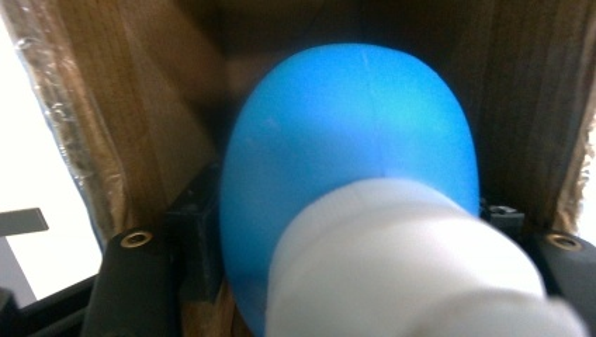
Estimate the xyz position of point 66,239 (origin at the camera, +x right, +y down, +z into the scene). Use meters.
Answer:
(-0.197, 0.060, 0.258)

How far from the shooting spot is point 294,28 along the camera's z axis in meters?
0.196

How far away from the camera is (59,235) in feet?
0.841

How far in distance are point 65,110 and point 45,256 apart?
294mm

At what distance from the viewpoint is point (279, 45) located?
199 millimetres

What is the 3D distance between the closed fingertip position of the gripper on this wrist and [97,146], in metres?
0.075

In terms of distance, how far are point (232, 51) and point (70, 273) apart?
0.243m

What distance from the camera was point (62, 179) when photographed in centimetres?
23.9

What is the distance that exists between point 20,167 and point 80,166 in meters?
0.255

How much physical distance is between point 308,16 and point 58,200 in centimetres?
24.1

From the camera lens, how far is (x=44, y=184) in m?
0.241

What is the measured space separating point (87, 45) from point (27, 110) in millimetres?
231

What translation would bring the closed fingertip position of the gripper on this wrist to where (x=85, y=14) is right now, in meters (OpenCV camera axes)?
(-0.047, -0.034, -0.061)

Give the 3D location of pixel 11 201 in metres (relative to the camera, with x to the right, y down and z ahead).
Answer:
(-0.232, 0.027, 0.245)

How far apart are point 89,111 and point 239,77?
0.160 metres

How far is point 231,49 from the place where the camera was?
0.198m

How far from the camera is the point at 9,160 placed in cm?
23.3

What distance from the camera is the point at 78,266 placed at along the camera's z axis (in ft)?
0.875

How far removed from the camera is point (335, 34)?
0.197 m

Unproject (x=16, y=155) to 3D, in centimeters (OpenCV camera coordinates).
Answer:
(-21.6, -1.0, 23.2)
